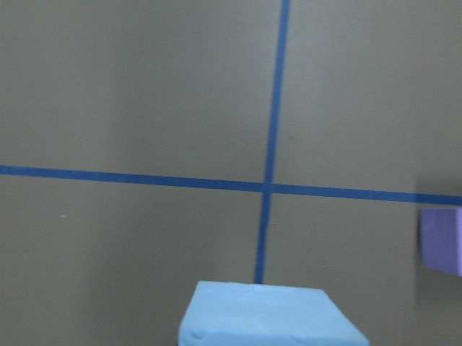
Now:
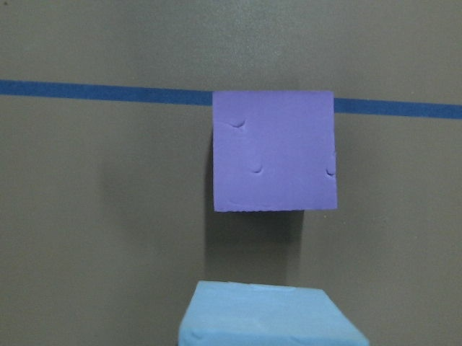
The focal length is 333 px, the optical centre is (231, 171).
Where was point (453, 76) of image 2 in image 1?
out of view
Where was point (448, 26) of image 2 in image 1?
out of view
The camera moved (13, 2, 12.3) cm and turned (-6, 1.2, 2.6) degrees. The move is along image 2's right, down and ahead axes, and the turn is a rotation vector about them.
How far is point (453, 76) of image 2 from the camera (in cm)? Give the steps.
Match in image 1: out of view, so can't triangulate
Estimated depth ≈ 23.1 cm
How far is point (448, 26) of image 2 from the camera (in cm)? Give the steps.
Match in image 1: out of view, so can't triangulate
Estimated depth ≈ 23.2 cm
